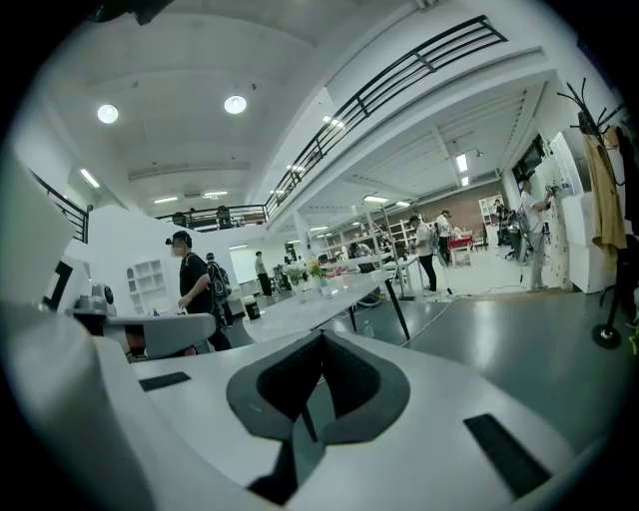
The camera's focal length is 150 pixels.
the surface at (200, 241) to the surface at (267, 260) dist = 3.0 meters
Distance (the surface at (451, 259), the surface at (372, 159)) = 3.9 meters
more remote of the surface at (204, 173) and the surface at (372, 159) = The surface at (204, 173)
